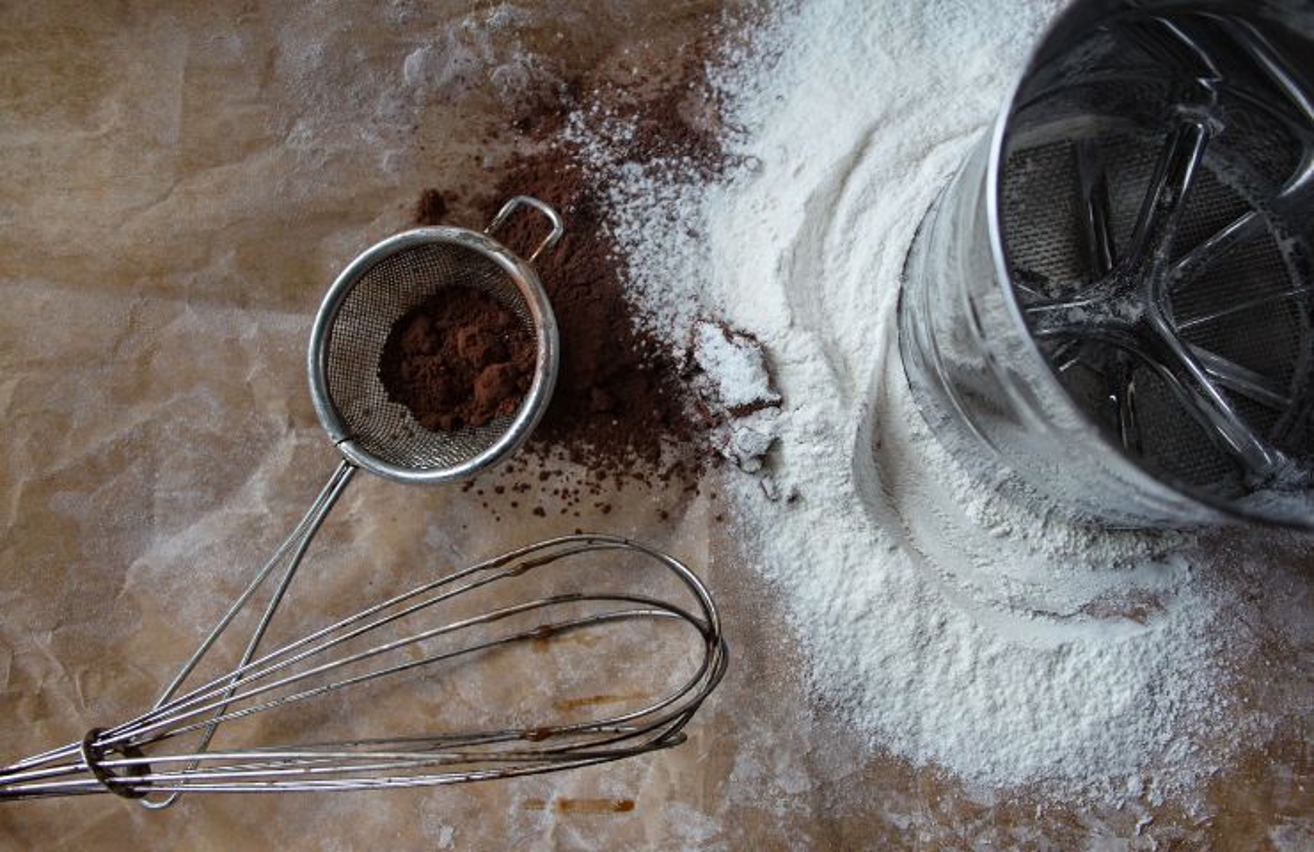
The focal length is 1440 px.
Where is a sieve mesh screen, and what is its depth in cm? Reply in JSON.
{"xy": [372, 336], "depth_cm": 38.7}
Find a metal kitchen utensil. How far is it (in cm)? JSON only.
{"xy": [372, 403], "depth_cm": 38.5}
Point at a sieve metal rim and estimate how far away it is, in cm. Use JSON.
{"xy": [528, 402], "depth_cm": 37.3}
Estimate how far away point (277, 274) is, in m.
0.394
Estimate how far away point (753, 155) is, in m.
0.385
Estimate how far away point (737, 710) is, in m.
0.381
